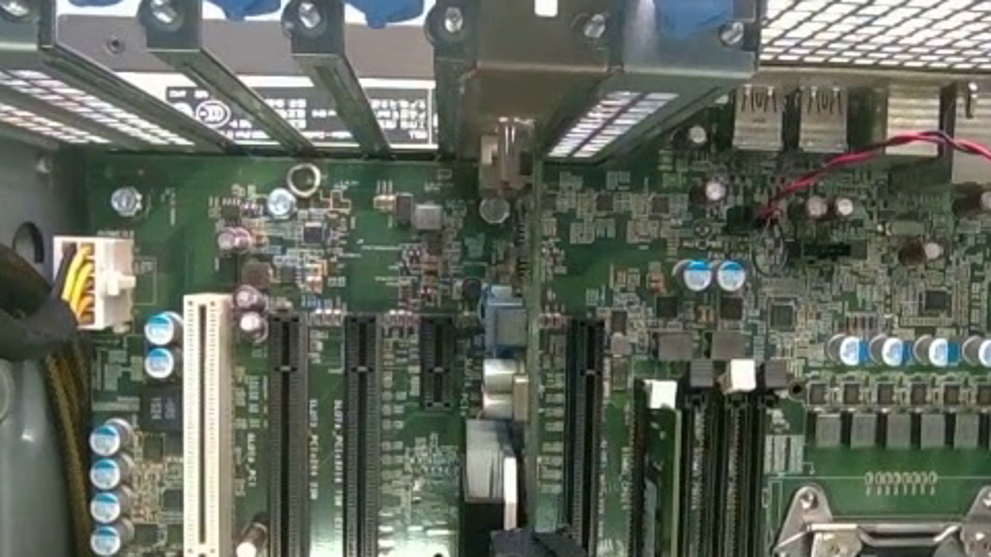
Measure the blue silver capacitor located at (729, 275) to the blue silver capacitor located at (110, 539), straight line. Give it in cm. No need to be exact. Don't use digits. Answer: Eighteen centimetres
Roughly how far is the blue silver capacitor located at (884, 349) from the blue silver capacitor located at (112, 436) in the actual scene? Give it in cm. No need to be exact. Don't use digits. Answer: Twenty-one centimetres
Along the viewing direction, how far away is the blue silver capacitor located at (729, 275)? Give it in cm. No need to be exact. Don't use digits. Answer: Twenty-three centimetres
